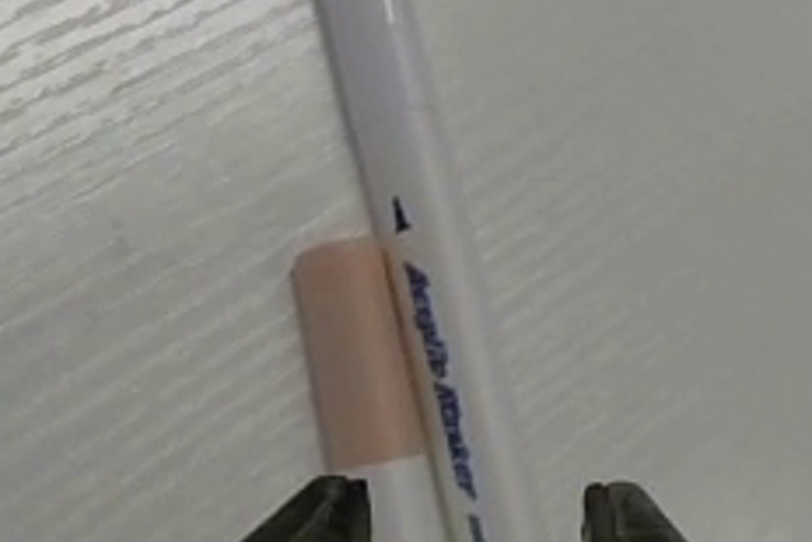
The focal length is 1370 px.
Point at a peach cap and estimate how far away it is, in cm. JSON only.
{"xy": [348, 340], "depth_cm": 18.2}
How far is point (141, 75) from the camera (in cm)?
18.1
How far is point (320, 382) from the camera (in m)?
0.184
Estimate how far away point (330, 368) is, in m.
0.183
